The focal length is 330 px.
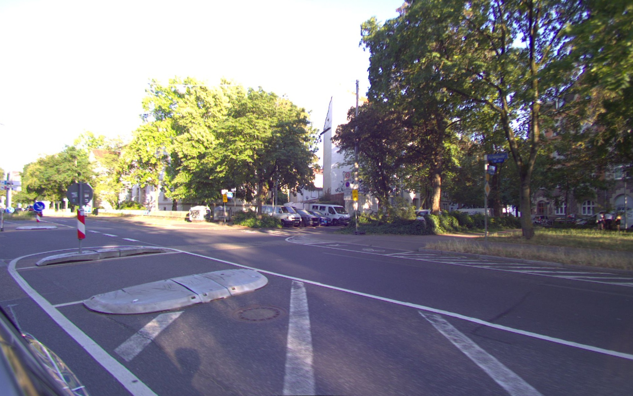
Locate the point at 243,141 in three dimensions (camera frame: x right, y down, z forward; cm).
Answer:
(-513, -403, 2462)

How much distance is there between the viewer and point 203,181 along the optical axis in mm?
35180

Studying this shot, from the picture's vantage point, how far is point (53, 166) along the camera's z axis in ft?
199

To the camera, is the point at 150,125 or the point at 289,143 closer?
the point at 289,143

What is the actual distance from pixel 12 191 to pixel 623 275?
50.4 meters

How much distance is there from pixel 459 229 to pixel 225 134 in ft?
60.2

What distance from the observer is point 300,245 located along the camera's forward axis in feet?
44.3

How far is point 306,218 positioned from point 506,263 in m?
21.6

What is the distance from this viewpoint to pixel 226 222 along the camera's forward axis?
3256cm

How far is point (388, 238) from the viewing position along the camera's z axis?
16.7 meters

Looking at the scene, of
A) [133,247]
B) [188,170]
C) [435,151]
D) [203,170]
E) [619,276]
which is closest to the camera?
[619,276]

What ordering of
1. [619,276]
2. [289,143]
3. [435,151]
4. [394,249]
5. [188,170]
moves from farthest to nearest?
[188,170]
[289,143]
[435,151]
[394,249]
[619,276]

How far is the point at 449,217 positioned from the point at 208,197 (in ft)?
81.9

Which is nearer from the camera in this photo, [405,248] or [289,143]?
[405,248]

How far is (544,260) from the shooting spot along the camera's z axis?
9948mm

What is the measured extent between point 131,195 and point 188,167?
121 ft

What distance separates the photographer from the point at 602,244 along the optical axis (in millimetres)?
12571

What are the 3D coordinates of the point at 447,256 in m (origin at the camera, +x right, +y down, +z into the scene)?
(4.58, 1.97, 11.11)

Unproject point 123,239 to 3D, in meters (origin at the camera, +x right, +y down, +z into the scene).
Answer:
(-8.05, 1.76, 14.08)

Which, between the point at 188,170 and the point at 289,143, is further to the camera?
the point at 188,170

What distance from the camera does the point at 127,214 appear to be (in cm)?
5057

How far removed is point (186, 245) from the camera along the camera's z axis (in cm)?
1234

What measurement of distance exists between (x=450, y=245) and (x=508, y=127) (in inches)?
238
